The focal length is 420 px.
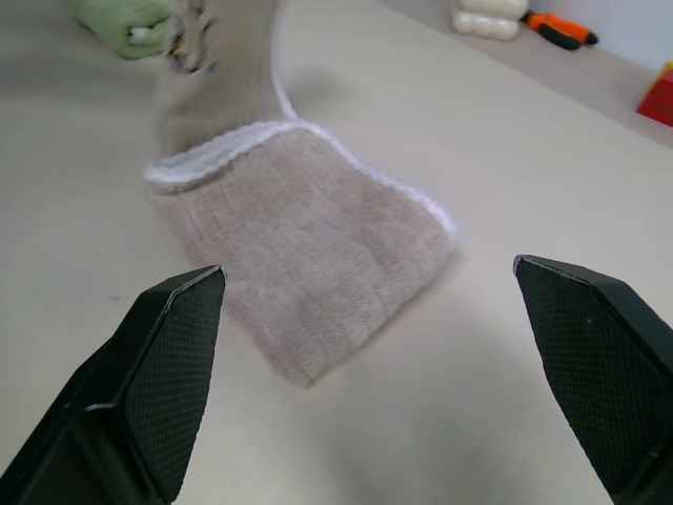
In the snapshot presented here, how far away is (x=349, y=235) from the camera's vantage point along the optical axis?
0.25m

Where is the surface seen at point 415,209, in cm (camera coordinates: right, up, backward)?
(5.5, 2.8, -26.6)

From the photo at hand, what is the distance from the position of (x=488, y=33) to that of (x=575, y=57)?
11.9 centimetres

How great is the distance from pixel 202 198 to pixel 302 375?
0.13m

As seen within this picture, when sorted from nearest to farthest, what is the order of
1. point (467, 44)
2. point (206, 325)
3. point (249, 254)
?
1. point (206, 325)
2. point (249, 254)
3. point (467, 44)

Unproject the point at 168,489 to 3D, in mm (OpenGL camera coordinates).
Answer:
(-26, -38, -66)

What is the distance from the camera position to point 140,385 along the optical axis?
0.06 m

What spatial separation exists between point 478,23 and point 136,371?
616mm

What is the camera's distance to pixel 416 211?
0.27 m

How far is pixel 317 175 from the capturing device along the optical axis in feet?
0.91

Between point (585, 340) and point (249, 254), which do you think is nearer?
point (585, 340)

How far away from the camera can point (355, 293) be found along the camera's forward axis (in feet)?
0.73

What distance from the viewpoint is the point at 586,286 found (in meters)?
0.07

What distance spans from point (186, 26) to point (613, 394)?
0.27 m

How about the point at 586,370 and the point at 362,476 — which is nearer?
the point at 586,370

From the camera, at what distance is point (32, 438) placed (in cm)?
5.3

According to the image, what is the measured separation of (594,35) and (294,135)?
1.672 feet

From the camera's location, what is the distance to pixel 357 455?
0.17 metres

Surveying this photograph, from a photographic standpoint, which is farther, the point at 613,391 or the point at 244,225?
the point at 244,225

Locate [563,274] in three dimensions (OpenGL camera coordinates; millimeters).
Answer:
(47, -4, -83)

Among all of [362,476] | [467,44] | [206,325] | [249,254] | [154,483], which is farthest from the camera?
[467,44]

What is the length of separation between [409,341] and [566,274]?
13.2 centimetres

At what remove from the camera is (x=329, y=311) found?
0.22 meters
